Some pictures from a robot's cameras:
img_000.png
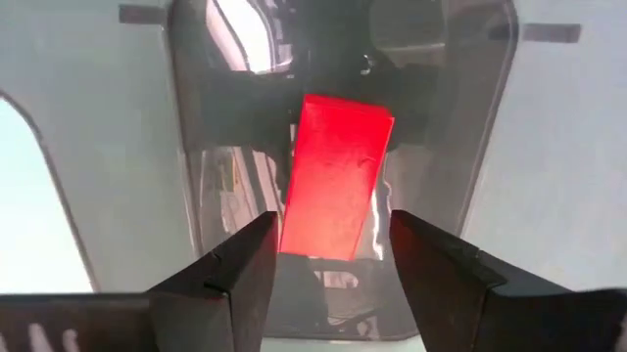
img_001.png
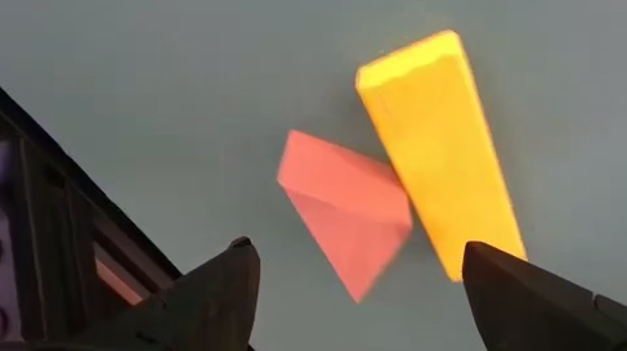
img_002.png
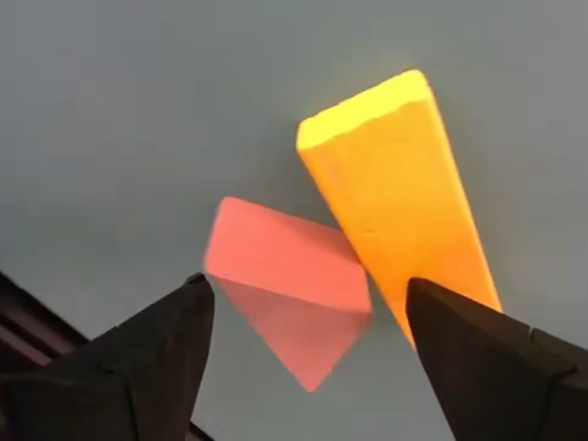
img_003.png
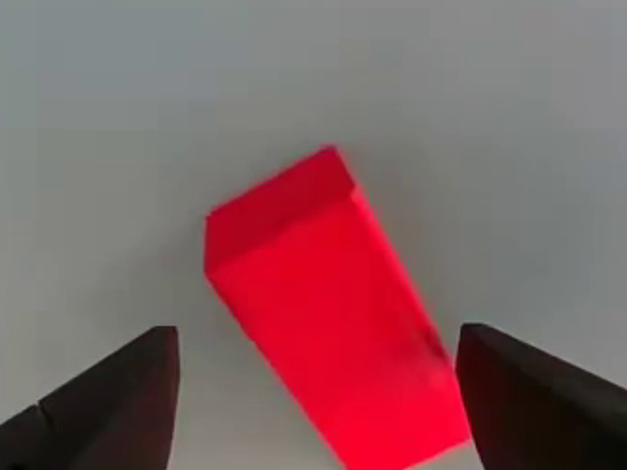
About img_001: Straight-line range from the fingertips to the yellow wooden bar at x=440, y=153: 41 millimetres.
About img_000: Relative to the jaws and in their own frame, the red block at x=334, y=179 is 2 millimetres to the left, 15 millimetres up and 10 millimetres forward.
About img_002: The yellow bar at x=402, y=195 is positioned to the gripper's right.
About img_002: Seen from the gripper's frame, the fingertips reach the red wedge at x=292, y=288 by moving 6 millimetres to the left, 7 millimetres up and 10 millimetres back.
